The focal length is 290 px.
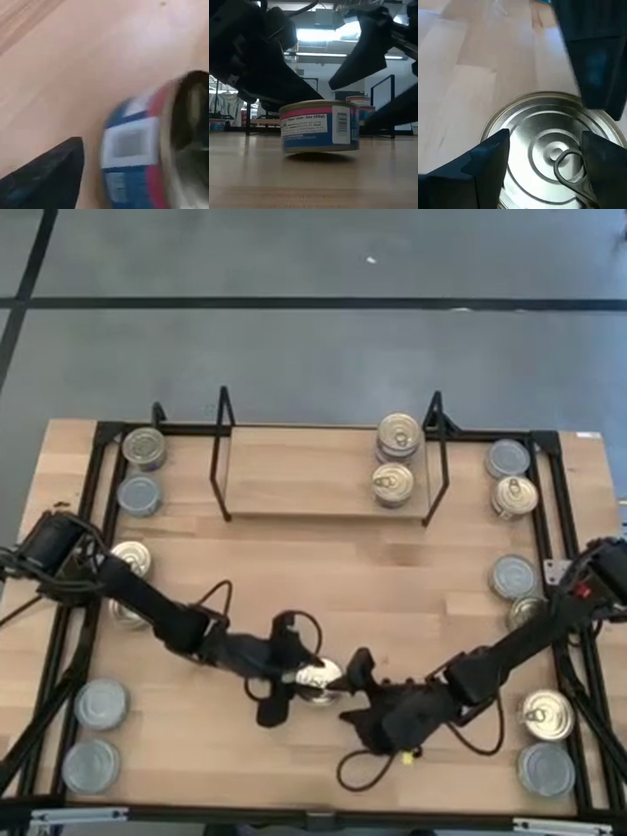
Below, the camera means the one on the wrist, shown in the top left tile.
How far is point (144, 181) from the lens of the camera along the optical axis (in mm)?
125

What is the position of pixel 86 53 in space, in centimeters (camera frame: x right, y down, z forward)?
(-1.0, -2.9, 16.5)

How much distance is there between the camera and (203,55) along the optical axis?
23.3 centimetres

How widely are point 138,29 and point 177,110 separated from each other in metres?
0.084

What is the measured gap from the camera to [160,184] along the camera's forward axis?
120mm

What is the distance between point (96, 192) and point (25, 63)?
72 mm

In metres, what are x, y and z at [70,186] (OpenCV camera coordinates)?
(-0.010, 0.026, 0.093)

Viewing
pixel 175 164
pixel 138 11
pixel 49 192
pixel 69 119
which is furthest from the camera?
pixel 138 11

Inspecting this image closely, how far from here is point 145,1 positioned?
21.0cm

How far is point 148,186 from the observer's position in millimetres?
124

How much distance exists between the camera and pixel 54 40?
15.5 cm

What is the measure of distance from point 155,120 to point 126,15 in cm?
9.3

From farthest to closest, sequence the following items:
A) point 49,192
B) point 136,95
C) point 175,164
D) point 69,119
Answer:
1. point 136,95
2. point 69,119
3. point 175,164
4. point 49,192

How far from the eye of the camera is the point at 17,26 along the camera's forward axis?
145 mm

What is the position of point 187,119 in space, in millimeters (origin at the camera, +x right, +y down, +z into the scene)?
(39, 7, 134)

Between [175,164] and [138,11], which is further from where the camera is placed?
[138,11]

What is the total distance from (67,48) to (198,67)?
4.52 inches

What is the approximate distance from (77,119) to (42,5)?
2.49 inches

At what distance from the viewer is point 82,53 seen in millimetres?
163

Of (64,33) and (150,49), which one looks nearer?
(64,33)

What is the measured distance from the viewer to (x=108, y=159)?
5.69 inches

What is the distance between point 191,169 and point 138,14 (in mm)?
119

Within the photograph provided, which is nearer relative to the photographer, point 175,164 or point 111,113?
point 175,164
